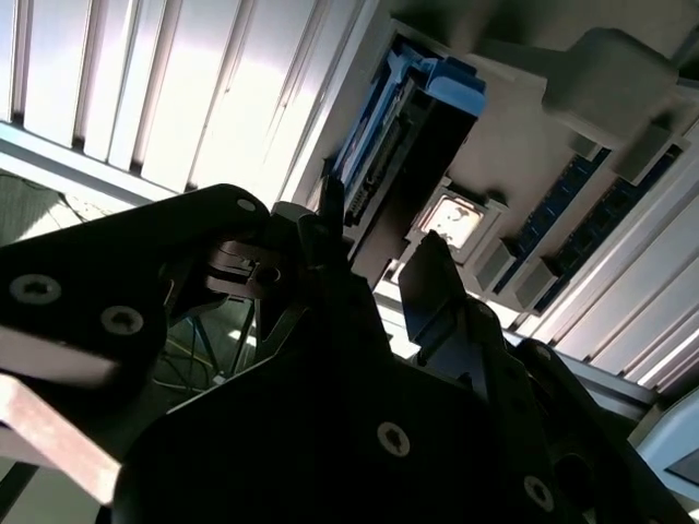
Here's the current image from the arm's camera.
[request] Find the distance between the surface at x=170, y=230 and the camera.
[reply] 0.089m.
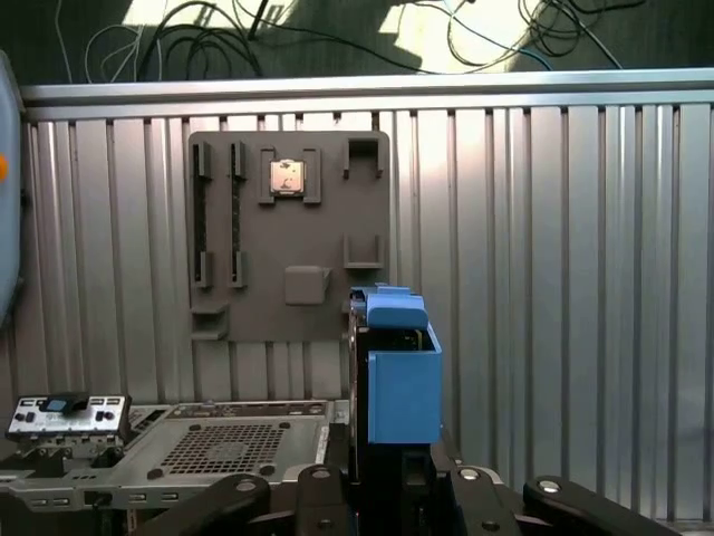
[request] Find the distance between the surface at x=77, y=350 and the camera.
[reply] 0.472m.
